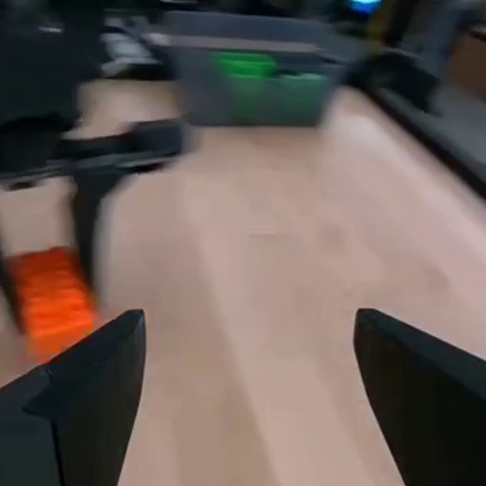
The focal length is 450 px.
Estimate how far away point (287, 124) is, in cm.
49.5
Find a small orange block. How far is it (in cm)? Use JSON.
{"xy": [58, 314], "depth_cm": 22.4}
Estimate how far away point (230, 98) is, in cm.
45.5
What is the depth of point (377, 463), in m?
0.223
